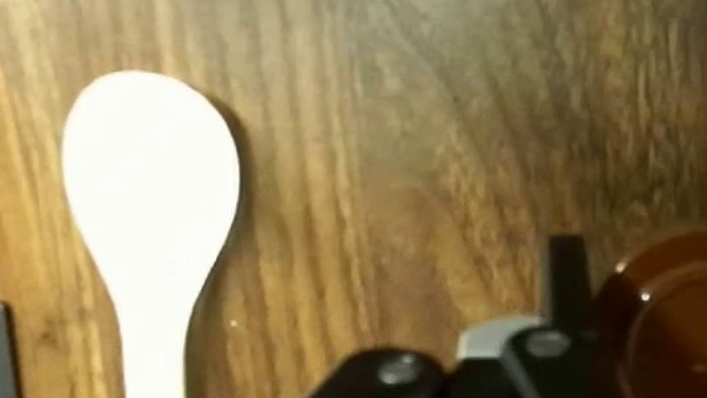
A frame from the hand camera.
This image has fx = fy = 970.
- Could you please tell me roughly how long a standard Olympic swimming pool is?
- 50 metres
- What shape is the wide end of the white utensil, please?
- A rounded oval
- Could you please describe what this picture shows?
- A white spoon-like utensil lies on a brown wood-grain surface, with dark gripper parts at the bottom and a shiny reddish-brown round object at the lower right.
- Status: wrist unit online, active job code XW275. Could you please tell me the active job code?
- XW275
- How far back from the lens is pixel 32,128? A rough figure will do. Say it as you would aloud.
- twenty-three centimetres
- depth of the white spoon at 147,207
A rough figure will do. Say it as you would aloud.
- twenty-two centimetres
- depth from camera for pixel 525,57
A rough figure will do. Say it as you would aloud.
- twenty-one centimetres
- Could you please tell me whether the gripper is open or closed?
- It isn't clear from this view whether the gripper is open or closed.
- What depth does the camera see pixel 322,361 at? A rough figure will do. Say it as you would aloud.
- twenty-three centimetres
